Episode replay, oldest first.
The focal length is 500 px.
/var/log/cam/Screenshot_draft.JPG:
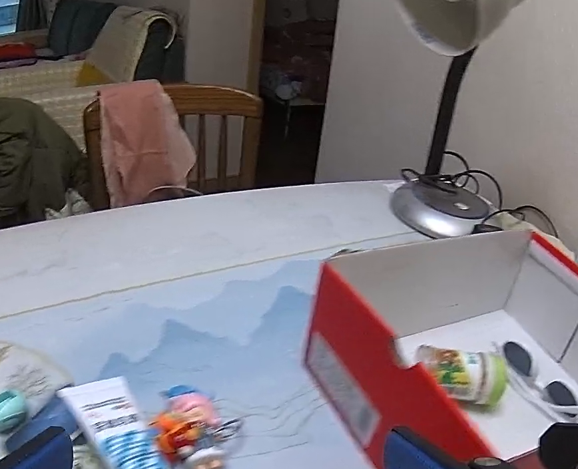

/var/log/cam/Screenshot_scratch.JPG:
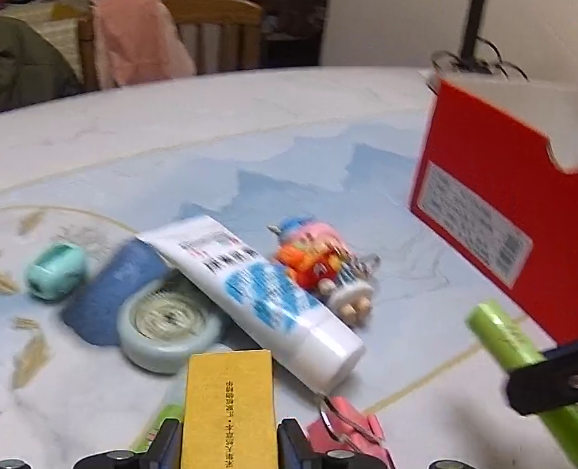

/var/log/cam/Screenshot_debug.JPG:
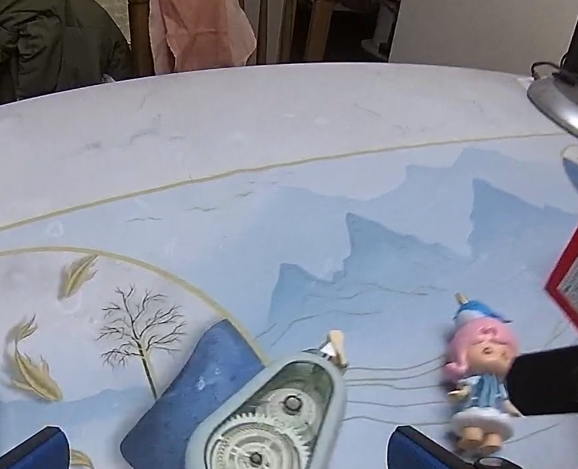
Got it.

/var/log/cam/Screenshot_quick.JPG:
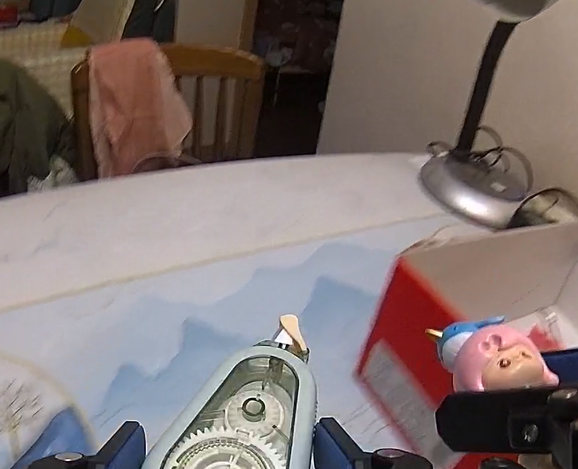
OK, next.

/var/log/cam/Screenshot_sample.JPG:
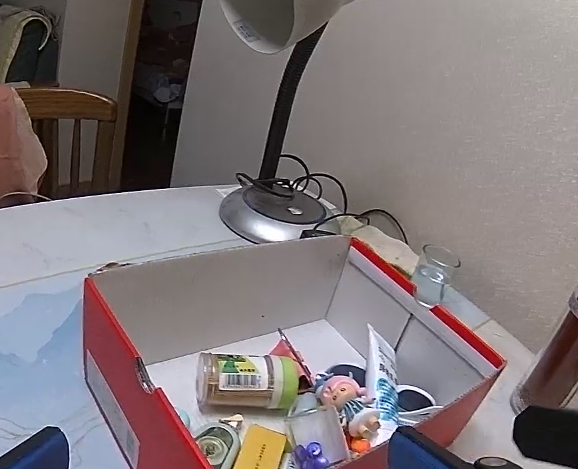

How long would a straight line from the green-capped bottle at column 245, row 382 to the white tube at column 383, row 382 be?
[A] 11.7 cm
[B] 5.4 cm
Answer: [A] 11.7 cm
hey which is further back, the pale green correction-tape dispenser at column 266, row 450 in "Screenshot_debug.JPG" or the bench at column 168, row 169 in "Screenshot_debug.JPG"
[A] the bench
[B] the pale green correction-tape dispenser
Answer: [A] the bench
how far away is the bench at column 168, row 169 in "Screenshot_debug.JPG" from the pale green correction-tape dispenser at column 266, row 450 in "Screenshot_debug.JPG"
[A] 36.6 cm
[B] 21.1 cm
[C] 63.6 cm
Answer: [B] 21.1 cm
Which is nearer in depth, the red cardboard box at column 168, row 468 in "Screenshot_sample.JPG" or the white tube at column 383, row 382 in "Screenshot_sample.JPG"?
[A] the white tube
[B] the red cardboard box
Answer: [B] the red cardboard box
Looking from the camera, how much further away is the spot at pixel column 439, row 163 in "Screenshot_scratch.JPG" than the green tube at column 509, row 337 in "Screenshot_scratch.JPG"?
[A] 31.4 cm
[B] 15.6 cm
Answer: [B] 15.6 cm
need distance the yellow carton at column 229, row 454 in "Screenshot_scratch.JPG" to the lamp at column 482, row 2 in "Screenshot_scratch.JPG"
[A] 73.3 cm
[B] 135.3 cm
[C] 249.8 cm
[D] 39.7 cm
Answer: [A] 73.3 cm
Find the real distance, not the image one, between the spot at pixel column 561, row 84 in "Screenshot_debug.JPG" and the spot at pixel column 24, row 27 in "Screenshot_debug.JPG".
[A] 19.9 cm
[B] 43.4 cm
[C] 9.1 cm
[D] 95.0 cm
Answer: [D] 95.0 cm
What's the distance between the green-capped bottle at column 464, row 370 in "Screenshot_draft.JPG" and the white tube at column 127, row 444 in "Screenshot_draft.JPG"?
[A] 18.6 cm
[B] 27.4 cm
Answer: [B] 27.4 cm
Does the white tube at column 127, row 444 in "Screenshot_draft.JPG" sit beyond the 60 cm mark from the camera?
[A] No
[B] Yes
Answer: [A] No
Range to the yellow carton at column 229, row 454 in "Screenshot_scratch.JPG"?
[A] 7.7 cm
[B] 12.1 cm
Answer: [B] 12.1 cm
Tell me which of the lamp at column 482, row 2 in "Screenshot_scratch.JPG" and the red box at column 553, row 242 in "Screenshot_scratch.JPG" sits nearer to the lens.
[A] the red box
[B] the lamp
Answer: [A] the red box
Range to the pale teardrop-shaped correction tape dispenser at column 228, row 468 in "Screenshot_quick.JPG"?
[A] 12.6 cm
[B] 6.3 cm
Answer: [A] 12.6 cm
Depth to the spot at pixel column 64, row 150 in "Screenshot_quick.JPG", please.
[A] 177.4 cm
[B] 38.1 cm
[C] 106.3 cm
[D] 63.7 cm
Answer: [C] 106.3 cm
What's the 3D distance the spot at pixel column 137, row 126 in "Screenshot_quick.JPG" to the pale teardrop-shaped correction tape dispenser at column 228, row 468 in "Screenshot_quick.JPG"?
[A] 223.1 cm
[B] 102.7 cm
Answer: [B] 102.7 cm
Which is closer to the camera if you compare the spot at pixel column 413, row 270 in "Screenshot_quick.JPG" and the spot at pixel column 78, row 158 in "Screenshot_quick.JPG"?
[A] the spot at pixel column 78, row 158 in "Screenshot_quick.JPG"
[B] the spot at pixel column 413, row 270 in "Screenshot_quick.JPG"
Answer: [B] the spot at pixel column 413, row 270 in "Screenshot_quick.JPG"
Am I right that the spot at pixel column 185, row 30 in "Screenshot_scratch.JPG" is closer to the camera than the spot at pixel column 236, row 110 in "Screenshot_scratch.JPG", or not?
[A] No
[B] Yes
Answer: [A] No
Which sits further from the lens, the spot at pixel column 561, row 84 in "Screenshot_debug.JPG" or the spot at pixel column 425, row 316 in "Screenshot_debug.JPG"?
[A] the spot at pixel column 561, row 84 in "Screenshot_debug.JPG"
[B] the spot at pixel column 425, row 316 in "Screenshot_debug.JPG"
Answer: [A] the spot at pixel column 561, row 84 in "Screenshot_debug.JPG"
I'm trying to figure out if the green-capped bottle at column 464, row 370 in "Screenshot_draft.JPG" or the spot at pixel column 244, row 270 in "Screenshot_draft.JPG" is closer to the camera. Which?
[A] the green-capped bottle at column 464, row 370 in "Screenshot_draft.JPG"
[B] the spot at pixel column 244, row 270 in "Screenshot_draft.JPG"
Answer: [A] the green-capped bottle at column 464, row 370 in "Screenshot_draft.JPG"
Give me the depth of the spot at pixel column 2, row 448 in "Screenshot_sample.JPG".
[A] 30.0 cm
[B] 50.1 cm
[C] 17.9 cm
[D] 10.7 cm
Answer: [A] 30.0 cm
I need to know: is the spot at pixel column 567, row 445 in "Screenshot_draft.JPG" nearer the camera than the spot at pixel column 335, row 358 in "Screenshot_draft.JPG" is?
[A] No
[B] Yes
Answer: [B] Yes
